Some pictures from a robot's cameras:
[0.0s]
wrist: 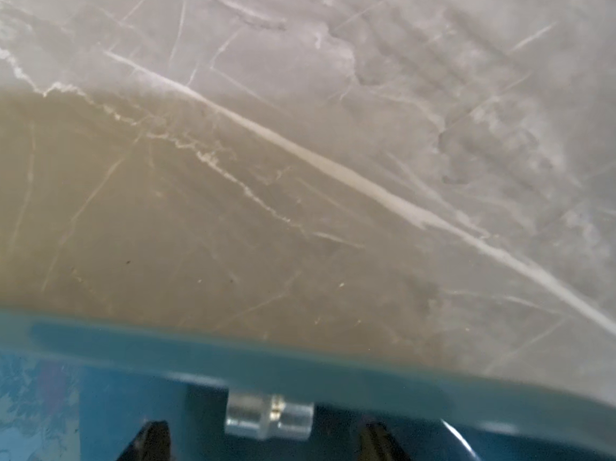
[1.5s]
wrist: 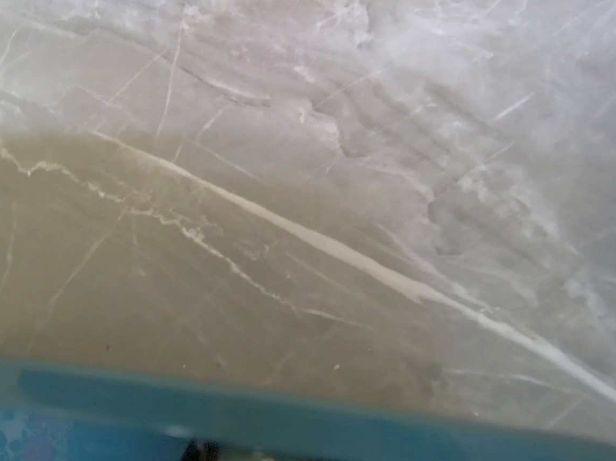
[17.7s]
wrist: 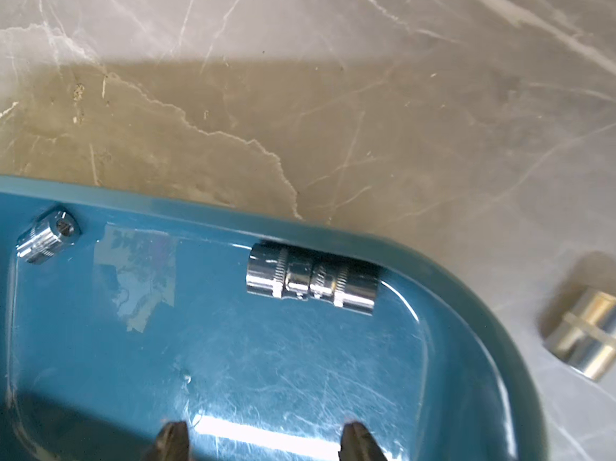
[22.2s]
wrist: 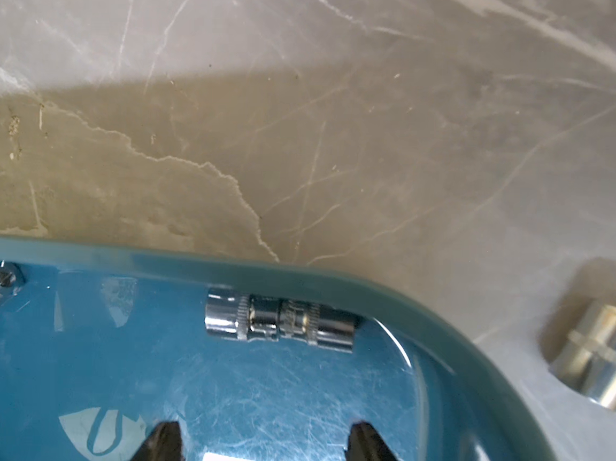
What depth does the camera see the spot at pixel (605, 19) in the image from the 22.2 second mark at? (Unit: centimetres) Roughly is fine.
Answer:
Estimated at 13 cm.
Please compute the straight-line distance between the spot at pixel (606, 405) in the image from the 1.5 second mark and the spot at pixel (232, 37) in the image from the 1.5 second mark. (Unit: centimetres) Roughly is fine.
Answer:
~16 cm
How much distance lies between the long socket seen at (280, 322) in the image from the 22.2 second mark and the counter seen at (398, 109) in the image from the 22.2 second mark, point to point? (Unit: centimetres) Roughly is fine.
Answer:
Looks like 8 cm.
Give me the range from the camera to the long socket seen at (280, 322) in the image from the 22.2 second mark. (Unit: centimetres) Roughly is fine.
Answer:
The long socket seen at (280, 322) in the image from the 22.2 second mark sits about 12 cm away.
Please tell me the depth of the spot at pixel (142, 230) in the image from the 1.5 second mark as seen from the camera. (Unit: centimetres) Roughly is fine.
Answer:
The camera is 11 cm from the spot at pixel (142, 230) in the image from the 1.5 second mark.
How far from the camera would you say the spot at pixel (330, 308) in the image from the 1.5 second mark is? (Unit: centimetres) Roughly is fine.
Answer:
I'd say 11 cm.
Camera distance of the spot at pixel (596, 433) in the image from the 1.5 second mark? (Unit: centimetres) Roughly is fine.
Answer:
Approximately 11 cm.
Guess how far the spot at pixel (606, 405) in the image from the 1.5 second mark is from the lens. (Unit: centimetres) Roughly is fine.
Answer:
It's roughly 11 cm from the lens.
